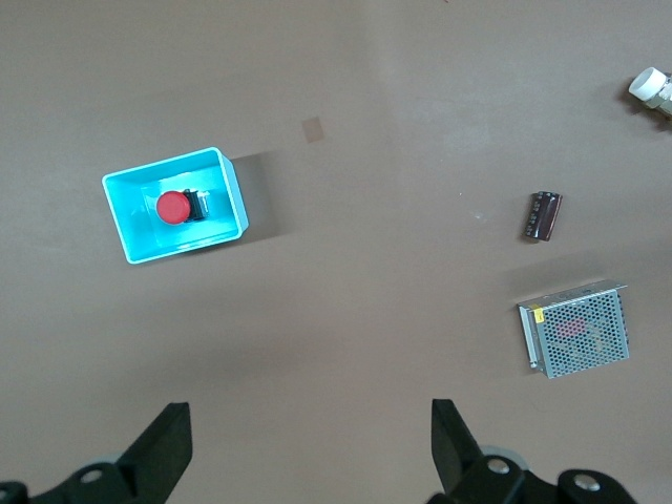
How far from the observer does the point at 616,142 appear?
1.729 feet

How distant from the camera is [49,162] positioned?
1.763 feet

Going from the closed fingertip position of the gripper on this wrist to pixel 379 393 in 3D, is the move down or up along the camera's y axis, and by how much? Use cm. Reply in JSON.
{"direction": "down", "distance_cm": 13.2}

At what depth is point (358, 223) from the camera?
545 millimetres

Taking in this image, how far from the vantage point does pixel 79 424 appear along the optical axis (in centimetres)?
58.9

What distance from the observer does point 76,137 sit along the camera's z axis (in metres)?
0.53

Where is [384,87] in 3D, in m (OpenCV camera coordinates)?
(0.058, -0.217, 0.520)

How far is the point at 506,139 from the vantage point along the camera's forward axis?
0.53 m

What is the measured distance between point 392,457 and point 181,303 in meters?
0.38

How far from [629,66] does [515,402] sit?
470 mm

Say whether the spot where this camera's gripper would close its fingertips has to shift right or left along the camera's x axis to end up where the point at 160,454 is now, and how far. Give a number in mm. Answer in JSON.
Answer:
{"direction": "left", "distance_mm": 45}

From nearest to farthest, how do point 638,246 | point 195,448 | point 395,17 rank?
1. point 395,17
2. point 638,246
3. point 195,448

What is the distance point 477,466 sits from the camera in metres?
0.11

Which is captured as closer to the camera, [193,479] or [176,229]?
[176,229]

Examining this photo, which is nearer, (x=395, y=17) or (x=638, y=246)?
(x=395, y=17)

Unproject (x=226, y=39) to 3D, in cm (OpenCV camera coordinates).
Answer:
(-14.4, -27.6, 51.4)

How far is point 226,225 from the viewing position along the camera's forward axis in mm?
546

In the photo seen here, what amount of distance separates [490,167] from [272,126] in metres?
0.29

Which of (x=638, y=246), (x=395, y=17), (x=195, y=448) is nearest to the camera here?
(x=395, y=17)

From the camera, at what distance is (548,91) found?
51.9 centimetres

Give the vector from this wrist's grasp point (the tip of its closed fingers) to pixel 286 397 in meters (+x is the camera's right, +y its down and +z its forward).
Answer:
(-0.066, 0.139, 0.415)

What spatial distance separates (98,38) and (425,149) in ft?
1.46

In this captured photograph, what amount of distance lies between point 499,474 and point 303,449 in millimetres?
548

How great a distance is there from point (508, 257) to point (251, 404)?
41.4cm

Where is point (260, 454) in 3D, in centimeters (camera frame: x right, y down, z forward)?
(-11.5, 28.9, 59.2)

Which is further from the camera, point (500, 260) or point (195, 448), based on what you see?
point (195, 448)

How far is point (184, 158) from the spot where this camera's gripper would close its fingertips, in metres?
0.39
